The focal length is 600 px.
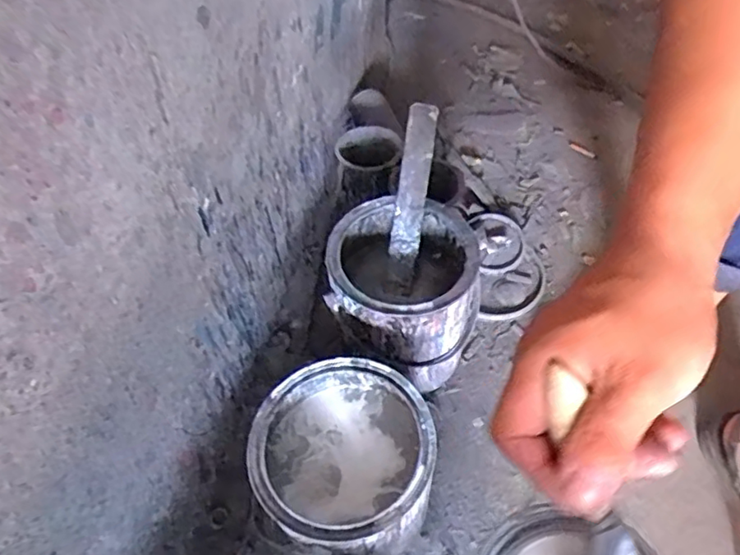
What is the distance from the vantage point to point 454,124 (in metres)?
1.080

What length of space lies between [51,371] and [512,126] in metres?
0.902

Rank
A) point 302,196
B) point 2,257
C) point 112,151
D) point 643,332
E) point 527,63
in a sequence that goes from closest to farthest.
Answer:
point 643,332
point 2,257
point 112,151
point 302,196
point 527,63

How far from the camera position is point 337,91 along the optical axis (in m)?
0.943

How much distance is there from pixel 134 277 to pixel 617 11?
1.342 m

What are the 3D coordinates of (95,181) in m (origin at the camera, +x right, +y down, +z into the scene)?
(-0.168, -0.059, 0.379)

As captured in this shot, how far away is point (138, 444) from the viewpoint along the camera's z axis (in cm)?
50.5

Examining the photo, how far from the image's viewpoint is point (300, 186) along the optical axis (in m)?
0.829

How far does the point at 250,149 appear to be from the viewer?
62.3cm

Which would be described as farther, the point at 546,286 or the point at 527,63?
the point at 527,63

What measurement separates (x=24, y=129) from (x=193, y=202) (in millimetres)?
210

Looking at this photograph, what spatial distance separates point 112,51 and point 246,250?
1.051ft

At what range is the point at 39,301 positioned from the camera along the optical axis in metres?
0.350

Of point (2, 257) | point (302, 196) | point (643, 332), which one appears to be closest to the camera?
point (643, 332)

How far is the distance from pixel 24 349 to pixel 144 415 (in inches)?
6.95

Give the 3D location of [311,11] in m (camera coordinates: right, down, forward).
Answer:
(-0.071, -0.328, 0.742)

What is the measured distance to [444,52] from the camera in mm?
1236

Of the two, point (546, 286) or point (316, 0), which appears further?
point (546, 286)

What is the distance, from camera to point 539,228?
3.066ft

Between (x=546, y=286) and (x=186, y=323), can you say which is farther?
(x=546, y=286)

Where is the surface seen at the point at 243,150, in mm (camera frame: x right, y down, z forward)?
(-125, -126, 603)

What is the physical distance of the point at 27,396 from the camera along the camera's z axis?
14.11 inches

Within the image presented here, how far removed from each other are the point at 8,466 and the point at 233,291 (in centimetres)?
32.0
